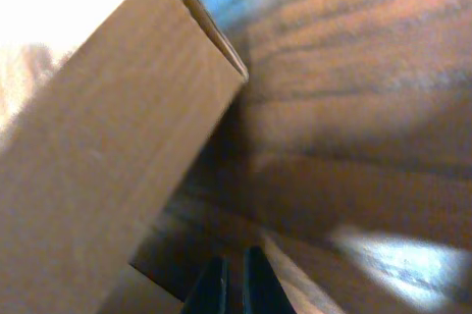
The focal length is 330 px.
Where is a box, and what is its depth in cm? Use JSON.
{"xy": [22, 240], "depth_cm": 6.0}
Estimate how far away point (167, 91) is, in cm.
8.1
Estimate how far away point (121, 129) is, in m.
0.073
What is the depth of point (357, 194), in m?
0.077
